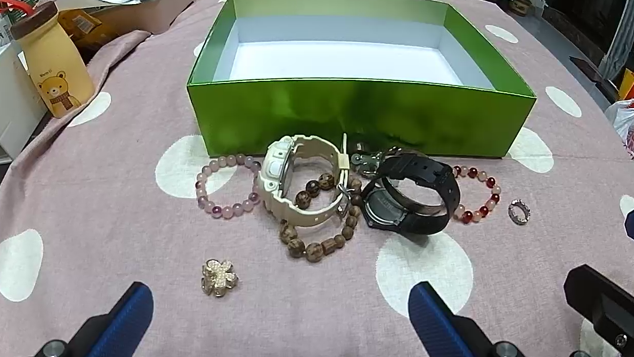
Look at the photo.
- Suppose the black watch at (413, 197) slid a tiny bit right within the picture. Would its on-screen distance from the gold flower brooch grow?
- Yes.
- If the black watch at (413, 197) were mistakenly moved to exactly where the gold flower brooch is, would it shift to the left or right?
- Left.
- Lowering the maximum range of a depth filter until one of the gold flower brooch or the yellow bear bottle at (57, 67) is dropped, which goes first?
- The yellow bear bottle.
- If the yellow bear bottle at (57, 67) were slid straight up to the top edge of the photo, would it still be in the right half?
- No.
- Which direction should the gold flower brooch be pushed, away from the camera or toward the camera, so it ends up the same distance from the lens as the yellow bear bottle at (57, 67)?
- Away from the camera.
